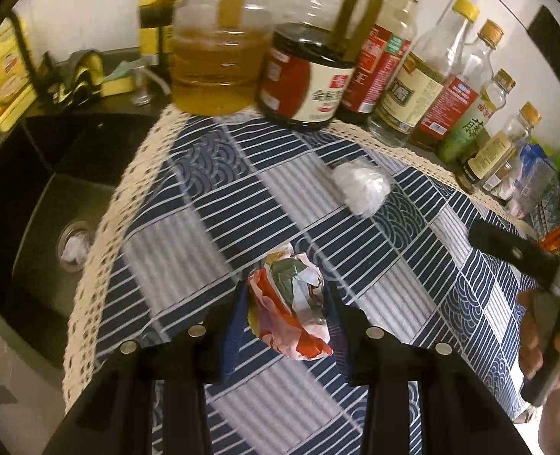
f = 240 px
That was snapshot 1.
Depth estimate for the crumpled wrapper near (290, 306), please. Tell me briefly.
That's 10.6 cm.

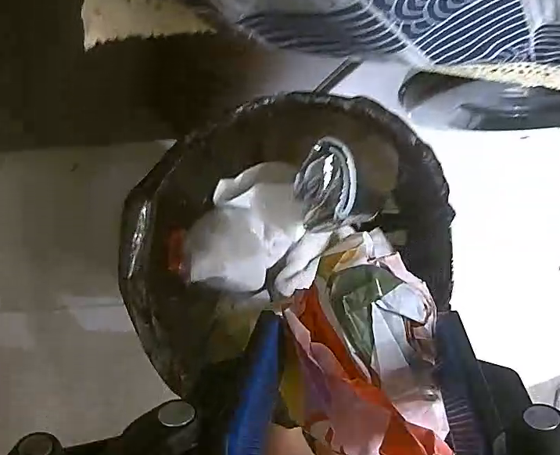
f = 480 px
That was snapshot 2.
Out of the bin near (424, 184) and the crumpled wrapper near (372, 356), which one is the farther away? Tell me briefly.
It's the bin.

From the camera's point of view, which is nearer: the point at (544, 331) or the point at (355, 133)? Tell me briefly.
The point at (355, 133), by the look of it.

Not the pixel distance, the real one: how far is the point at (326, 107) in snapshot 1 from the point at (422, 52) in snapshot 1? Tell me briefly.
Somewhere around 14.5 cm.

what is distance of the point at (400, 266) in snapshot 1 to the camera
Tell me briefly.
I'd estimate 21.6 cm.

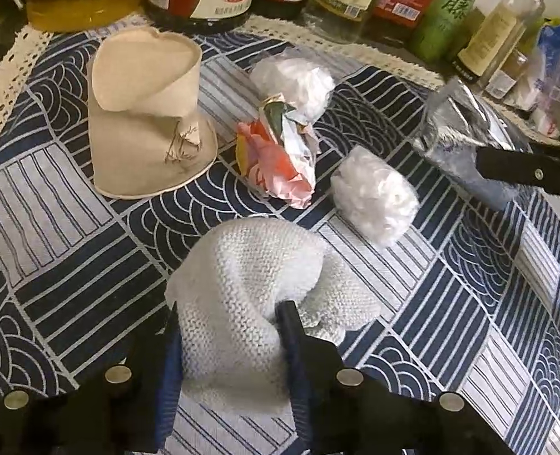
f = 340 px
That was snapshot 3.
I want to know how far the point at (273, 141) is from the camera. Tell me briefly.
The camera is 18.2 cm from the point at (273, 141).

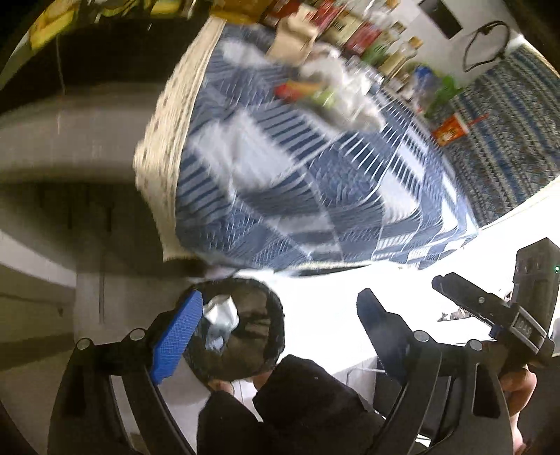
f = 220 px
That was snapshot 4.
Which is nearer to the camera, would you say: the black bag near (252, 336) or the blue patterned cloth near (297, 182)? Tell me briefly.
That's the blue patterned cloth.

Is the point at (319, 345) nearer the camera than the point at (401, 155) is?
No.

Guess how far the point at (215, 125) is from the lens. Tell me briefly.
Its depth is about 16.1 cm.

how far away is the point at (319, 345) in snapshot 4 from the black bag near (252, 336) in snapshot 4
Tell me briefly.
approx 69.5 cm

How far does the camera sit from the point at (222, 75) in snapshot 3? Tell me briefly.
24.4 cm.

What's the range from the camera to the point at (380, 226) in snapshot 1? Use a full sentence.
The camera is 23.3 cm from the point at (380, 226) in snapshot 1.

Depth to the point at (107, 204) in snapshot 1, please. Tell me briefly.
Roughly 18.5 cm.

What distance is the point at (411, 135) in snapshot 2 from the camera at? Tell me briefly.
Depth: 35.4 cm.

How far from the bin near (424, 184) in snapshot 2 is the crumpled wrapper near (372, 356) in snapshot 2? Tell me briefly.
The distance is about 28.9 cm.

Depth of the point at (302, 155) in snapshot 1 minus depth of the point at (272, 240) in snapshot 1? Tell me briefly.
By about 5.1 cm.

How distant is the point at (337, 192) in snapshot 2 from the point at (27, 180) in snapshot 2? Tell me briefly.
Roughly 62.9 cm in a straight line.

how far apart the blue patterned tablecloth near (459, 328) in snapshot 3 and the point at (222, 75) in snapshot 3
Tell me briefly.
Around 25.5 cm.

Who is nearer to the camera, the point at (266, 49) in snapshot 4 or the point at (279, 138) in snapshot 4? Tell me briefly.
The point at (279, 138) in snapshot 4.

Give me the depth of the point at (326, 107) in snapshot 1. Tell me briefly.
Somewhere near 24.1 cm.

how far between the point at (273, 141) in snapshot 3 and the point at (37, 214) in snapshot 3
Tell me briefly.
I'd say 13.9 cm.

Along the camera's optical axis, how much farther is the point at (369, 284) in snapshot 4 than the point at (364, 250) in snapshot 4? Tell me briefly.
Just about 85.2 cm.

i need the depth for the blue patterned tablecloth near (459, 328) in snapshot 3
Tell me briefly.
21.3 cm.

